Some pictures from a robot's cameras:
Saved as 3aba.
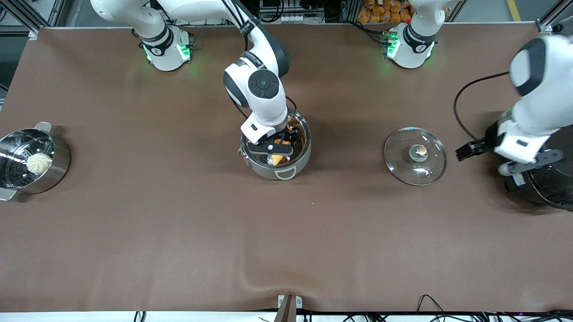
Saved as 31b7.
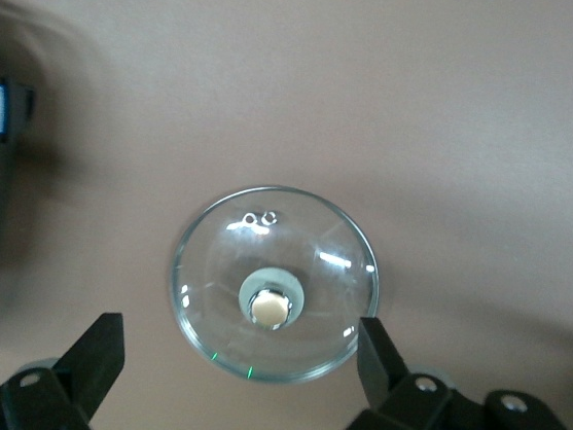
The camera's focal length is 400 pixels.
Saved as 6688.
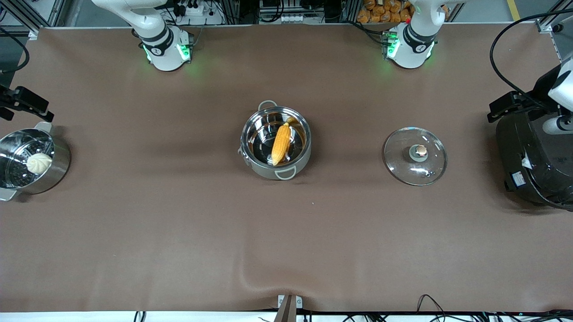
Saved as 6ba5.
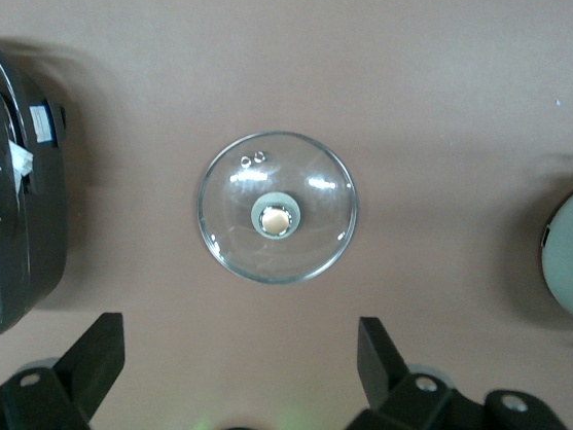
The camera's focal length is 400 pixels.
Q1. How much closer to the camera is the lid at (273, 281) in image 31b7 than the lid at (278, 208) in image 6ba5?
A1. 13.2 cm

